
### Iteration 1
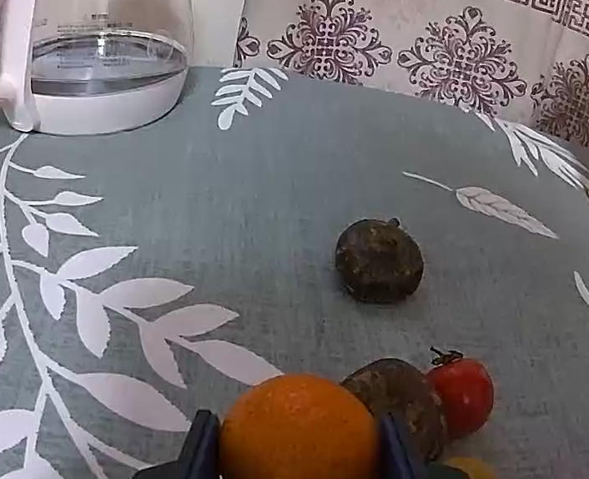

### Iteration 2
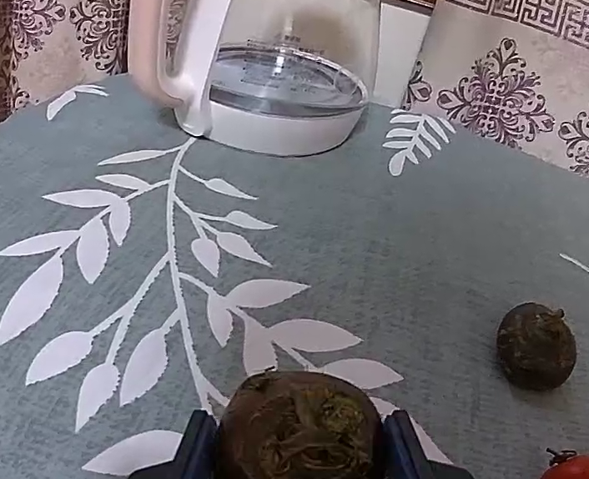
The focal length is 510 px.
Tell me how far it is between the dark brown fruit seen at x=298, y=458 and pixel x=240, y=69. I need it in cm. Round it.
29 cm.
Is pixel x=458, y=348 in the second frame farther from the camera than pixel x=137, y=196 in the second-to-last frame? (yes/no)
No.
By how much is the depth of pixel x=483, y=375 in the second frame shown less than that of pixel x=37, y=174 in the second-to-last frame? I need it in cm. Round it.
6 cm.
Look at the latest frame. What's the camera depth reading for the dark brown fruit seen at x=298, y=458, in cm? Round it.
10 cm.
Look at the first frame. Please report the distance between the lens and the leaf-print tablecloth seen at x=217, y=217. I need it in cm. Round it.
26 cm.
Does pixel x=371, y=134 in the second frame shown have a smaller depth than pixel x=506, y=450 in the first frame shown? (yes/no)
No.
